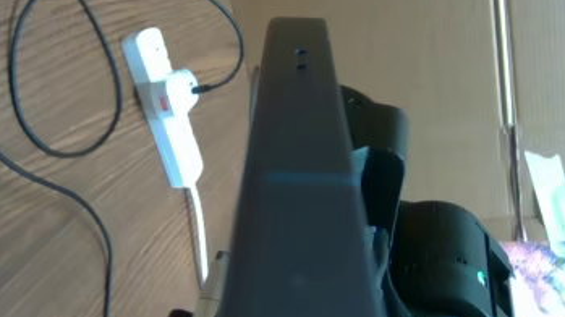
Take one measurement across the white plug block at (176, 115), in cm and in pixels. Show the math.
Physical size ~ 20.0 cm
Edges: (145, 29), (198, 173)
Size in the image = sqrt((198 - 145)**2 + (173 - 29)**2) = 153 px
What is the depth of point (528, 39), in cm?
82.0
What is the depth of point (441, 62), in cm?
87.1
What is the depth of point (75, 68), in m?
0.536
